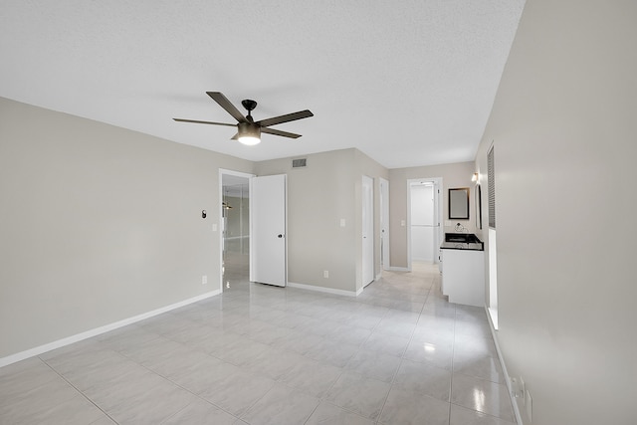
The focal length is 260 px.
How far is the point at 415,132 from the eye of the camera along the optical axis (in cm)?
357

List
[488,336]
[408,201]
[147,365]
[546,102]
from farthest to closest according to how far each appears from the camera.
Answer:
[408,201], [488,336], [147,365], [546,102]

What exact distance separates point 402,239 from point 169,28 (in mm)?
5826

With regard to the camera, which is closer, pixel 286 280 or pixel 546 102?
pixel 546 102

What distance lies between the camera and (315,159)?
4.71m

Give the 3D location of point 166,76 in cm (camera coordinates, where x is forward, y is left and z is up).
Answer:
(212, 125, 112)

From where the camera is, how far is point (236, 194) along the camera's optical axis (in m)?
7.82

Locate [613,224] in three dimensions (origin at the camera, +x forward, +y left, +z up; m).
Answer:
(0.66, -0.76, -0.03)

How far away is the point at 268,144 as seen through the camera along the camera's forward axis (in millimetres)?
4145

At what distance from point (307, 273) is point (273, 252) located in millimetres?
814

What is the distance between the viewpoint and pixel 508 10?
1.45 m

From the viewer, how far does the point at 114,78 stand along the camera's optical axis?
7.07 feet

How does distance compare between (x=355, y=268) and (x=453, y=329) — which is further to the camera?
(x=355, y=268)

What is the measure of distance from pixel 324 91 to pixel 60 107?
111 inches

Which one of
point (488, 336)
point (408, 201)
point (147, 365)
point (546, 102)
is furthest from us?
point (408, 201)

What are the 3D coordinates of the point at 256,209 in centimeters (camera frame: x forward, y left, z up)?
(533, 129, 6)

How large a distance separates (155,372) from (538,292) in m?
2.94

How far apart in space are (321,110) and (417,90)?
0.99m

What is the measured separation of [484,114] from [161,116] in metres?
3.70

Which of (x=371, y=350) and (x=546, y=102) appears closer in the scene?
(x=546, y=102)

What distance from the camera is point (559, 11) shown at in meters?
0.97

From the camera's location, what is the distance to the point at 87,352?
2650mm

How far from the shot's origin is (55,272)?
9.05ft
